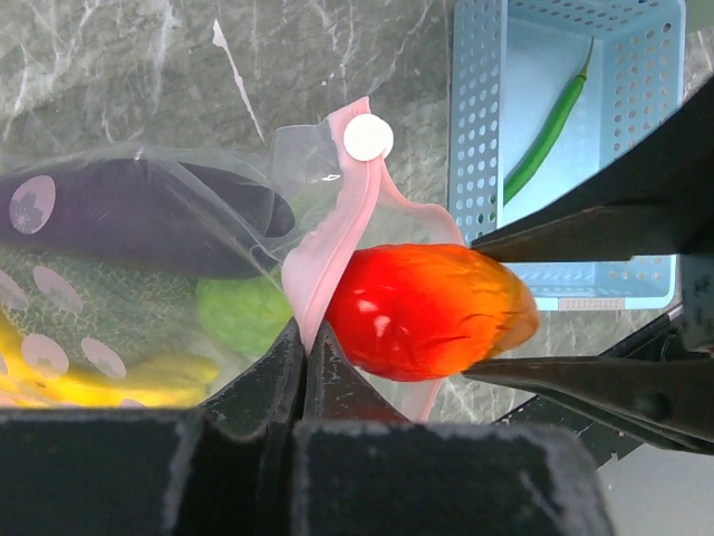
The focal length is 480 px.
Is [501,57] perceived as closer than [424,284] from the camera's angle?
No

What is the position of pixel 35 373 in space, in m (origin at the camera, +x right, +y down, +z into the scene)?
(-0.185, 0.061, 0.265)

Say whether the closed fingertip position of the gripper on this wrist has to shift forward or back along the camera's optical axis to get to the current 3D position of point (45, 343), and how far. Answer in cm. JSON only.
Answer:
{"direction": "forward", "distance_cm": 10.8}

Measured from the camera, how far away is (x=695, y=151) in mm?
128

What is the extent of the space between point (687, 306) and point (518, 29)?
1.313 ft

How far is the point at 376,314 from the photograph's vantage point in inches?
6.07

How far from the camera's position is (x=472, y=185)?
422 millimetres

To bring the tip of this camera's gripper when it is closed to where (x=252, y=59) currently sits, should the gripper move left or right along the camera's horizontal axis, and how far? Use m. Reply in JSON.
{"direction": "left", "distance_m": 0.071}

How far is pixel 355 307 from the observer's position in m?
0.154

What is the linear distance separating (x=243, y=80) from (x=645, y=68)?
0.394 meters

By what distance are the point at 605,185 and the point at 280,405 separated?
13.1 centimetres

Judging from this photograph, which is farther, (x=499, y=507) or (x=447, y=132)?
(x=447, y=132)

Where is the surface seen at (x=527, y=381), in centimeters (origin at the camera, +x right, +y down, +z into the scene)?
(5.8, 3.9, 16.8)

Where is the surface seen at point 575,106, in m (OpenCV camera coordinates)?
(0.230, -0.170, 0.519)

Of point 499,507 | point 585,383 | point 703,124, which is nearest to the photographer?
point 499,507

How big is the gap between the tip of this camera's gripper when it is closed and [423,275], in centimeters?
4.3

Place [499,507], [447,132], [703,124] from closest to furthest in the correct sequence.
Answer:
[499,507] < [703,124] < [447,132]

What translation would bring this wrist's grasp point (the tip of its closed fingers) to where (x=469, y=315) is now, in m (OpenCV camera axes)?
(0.053, -0.002, 0.021)

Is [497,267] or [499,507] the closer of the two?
[499,507]

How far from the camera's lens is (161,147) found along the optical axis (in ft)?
1.186

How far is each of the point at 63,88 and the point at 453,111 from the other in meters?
0.325

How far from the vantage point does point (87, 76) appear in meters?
0.340

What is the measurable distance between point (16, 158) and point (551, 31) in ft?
1.651

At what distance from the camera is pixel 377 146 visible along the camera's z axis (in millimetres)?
160

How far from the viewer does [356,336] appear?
15.5cm

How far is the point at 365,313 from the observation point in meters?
0.154

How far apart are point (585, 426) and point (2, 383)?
1.771 ft
